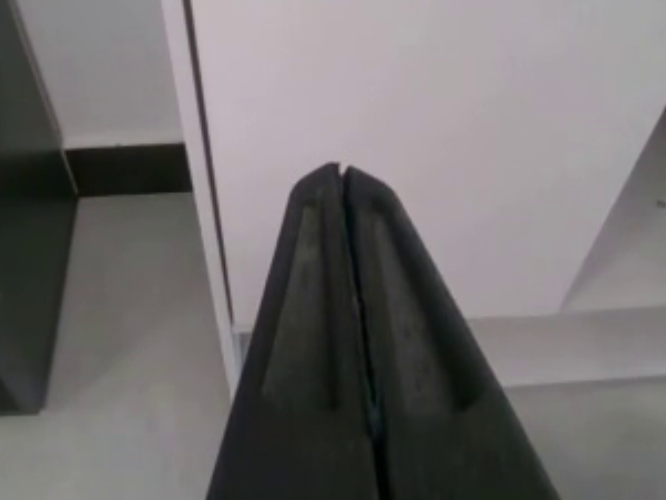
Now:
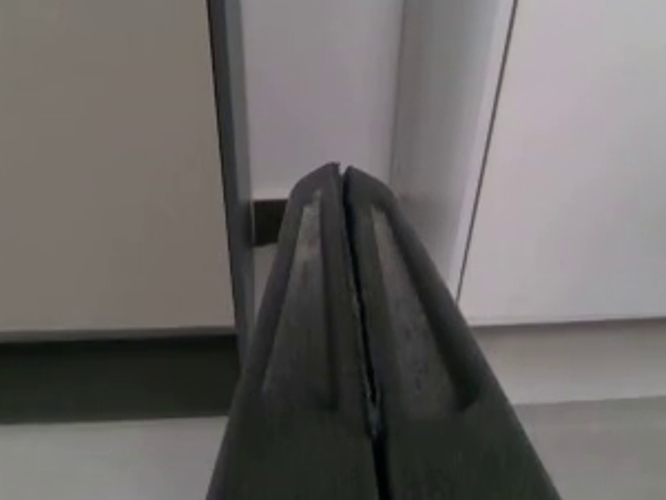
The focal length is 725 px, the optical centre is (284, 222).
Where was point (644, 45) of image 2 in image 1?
[383, 20]
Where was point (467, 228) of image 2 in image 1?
[218, 232]
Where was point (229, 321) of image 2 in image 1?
out of view
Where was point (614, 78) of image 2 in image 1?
[352, 62]
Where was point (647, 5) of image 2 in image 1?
out of view
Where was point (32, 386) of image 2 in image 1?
out of view
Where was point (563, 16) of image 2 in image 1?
out of view
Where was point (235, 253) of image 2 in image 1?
out of view
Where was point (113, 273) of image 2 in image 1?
out of view
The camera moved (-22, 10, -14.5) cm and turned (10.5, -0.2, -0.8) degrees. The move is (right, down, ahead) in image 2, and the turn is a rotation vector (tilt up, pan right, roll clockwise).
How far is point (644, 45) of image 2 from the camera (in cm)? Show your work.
Same point in image 1: (383, 20)
Lens distortion: small
Corrected for the turn = (383, 20) rotated by (-10.5, 0.2, 0.8) degrees = (384, 159)
Disparity in x = 384 - 644 = -260 px
Pixels from centre = 384 - 284 = 100 px
Depth = (focal length * move right - pixels from centre * move ahead) / disparity = (725 * (-22) - 100 * (-14.5)) / (-260) = (-15950 - (-1450)) / (-260) = -14500 / (-260) = 55.8 cm
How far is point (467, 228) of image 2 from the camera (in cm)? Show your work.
Same point in image 1: (218, 232)
Lens distortion: small
Corrected for the turn = (218, 232) rotated by (-10.5, 0.2, 0.8) degrees = (218, 366)
Disparity in x = 218 - 467 = -249 px
Pixels from centre = 218 - 284 = -66 px
Depth = (focal length * move right - pixels from centre * move ahead) / disparity = (725 * (-22) - (-66) * (-14.5)) / (-249) = (-15950 - 957) / (-249) = -16907 / (-249) = 67.9 cm
